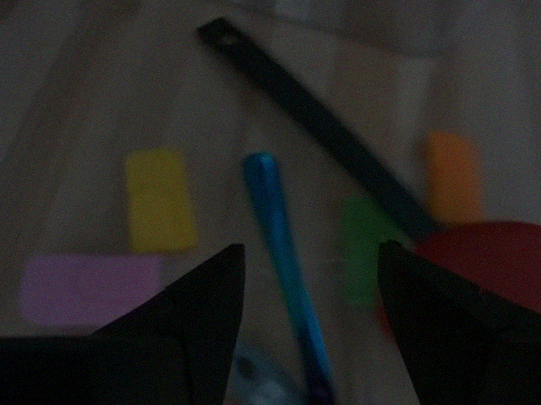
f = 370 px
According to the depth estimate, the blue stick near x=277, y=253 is 18.7 cm from the camera.
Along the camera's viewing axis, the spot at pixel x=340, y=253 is 19.1 cm out.
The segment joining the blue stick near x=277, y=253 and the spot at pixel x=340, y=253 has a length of 3.3 cm.
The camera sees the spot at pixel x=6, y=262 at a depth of 17.8 cm.
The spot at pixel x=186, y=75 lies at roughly 22.6 cm from the camera.
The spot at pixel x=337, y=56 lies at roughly 24.0 cm from the camera.
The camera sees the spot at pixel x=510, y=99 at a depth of 23.9 cm.
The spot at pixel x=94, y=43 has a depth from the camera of 23.1 cm.
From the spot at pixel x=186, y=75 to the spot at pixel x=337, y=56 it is 9.8 cm.
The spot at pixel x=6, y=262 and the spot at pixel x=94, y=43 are 13.9 cm apart.
